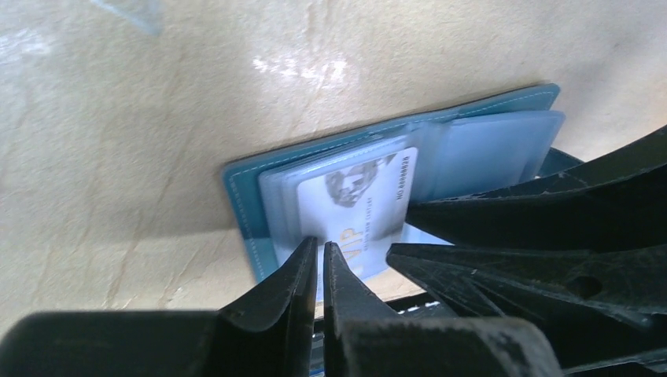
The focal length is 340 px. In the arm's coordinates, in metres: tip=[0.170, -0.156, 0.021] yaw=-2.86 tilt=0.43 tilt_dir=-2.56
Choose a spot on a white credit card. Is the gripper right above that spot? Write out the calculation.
White credit card: at (353, 199)
Going straight down, the gripper lands at: (307, 221)
Gap right in the image: about 0.017 m
Gap up in the image: about 0.019 m
Image right, in the arm's axes = (cos(yaw), sin(yaw)) = (cos(-2.86), sin(-2.86)) = (-0.961, -0.278)
Image up, in the arm's axes = (-sin(yaw), cos(yaw)) = (0.278, -0.961)
Move = gap right * image right + gap up * image up = 0.017 * (-0.961, -0.278) + 0.019 * (0.278, -0.961) = (-0.011, -0.023) m
Target = tip + move = (0.170, -0.156) + (-0.011, -0.023) = (0.159, -0.179) m
Length of the move = sqrt((-0.011)^2 + (-0.023)^2) = 0.025 m
Lined up (within 0.02 m)? 0.025 >= 0.02, so no
